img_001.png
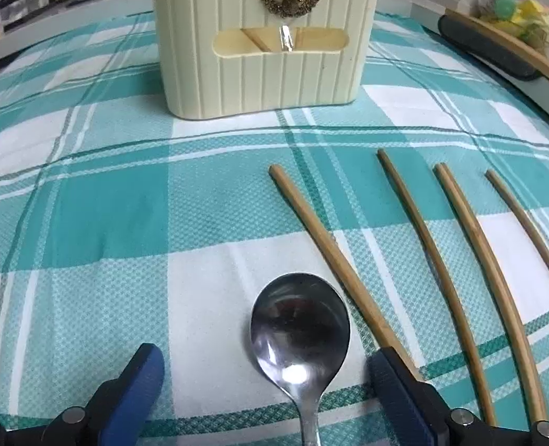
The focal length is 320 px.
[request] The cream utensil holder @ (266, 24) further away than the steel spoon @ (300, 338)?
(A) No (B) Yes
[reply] (B) Yes
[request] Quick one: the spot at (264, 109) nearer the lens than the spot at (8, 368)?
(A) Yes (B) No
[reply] (B) No
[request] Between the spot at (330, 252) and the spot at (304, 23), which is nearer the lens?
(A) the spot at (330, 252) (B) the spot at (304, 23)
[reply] (A) the spot at (330, 252)
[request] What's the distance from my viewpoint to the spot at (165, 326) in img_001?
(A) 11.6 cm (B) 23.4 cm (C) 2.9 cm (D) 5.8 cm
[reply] (A) 11.6 cm
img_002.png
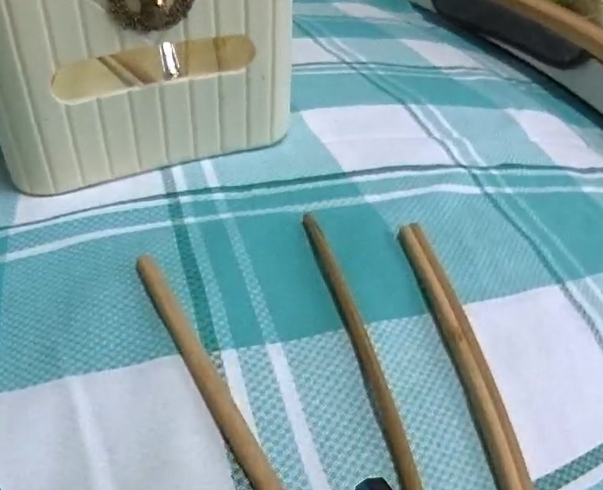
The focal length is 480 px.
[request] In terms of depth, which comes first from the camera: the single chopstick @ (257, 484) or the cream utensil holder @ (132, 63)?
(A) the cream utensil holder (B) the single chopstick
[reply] (B) the single chopstick
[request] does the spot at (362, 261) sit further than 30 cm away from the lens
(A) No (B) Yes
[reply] (A) No
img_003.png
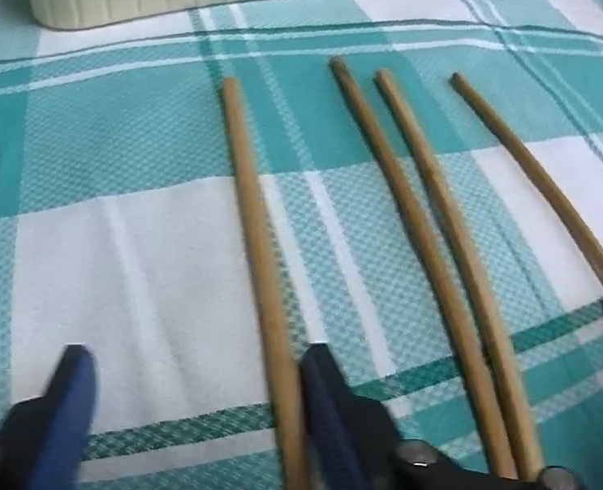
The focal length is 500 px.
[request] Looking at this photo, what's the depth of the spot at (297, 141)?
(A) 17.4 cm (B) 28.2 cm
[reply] (A) 17.4 cm
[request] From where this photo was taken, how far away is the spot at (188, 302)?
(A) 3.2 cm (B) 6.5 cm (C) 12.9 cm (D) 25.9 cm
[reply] (C) 12.9 cm
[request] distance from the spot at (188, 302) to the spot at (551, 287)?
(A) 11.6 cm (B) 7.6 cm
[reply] (A) 11.6 cm
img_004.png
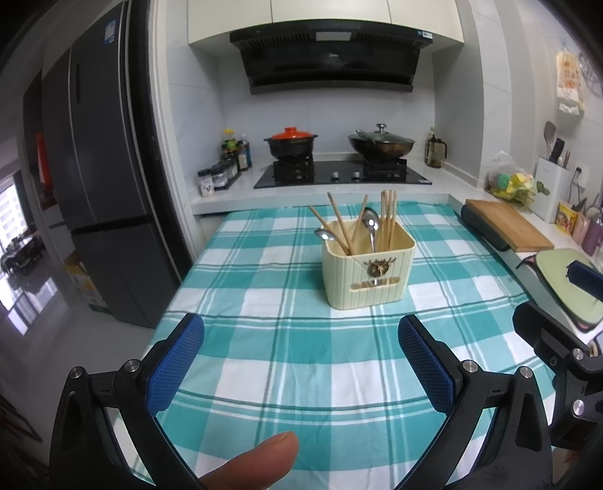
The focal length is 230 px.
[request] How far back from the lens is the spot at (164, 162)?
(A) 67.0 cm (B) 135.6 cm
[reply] (A) 67.0 cm
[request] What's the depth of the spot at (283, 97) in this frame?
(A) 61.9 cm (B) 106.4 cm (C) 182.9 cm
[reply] (B) 106.4 cm
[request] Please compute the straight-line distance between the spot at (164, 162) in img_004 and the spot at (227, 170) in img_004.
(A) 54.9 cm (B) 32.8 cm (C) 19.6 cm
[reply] (B) 32.8 cm
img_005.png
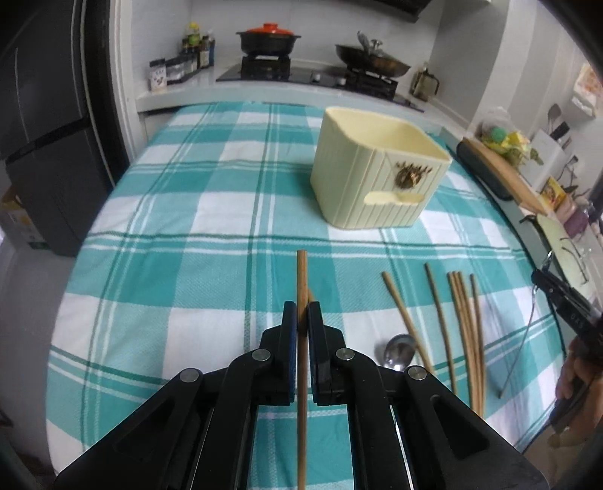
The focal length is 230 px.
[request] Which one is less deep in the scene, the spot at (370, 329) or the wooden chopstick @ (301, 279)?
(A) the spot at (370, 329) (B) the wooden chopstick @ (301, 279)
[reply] (B) the wooden chopstick @ (301, 279)
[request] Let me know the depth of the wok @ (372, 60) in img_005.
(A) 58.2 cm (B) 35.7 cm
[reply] (A) 58.2 cm
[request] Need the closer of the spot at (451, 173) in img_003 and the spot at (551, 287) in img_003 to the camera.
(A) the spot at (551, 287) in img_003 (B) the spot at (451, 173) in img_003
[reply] (A) the spot at (551, 287) in img_003
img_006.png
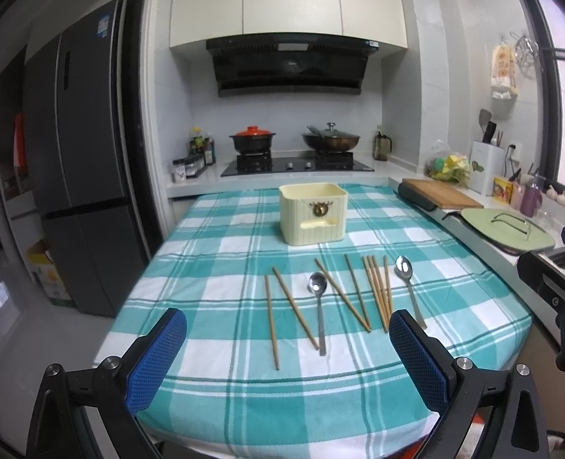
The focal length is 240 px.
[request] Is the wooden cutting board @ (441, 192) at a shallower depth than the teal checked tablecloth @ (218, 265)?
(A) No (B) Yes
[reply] (A) No
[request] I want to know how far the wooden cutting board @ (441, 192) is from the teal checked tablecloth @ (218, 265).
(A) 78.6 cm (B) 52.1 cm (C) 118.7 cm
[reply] (A) 78.6 cm
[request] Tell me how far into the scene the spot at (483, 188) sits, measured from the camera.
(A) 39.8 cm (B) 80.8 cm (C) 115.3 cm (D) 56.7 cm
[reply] (B) 80.8 cm
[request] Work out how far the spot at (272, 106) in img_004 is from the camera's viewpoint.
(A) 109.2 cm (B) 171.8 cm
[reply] (A) 109.2 cm
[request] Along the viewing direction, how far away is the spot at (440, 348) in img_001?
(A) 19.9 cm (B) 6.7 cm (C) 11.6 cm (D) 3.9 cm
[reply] (C) 11.6 cm
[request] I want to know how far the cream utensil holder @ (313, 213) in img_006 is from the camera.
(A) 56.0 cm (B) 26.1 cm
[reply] (A) 56.0 cm
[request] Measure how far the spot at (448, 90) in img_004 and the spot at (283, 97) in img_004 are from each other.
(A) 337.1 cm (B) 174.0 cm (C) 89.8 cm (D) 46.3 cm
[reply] (C) 89.8 cm
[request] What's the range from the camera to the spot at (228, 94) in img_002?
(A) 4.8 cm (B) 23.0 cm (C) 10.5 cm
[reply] (B) 23.0 cm
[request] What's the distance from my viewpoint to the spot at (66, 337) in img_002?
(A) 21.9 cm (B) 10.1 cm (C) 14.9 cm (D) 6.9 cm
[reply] (C) 14.9 cm
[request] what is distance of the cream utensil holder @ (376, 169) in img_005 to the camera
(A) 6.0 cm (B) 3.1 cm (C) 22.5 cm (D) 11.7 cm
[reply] (C) 22.5 cm
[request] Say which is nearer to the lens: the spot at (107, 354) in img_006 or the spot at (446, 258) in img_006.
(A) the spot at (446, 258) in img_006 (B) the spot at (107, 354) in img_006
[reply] (B) the spot at (107, 354) in img_006
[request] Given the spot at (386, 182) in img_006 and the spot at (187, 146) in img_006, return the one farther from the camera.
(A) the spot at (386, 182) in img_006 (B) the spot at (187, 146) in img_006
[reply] (B) the spot at (187, 146) in img_006
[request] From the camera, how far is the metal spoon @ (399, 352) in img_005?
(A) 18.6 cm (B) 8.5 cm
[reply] (A) 18.6 cm
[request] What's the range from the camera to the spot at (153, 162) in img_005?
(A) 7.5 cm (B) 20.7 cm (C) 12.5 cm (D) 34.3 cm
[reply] (D) 34.3 cm
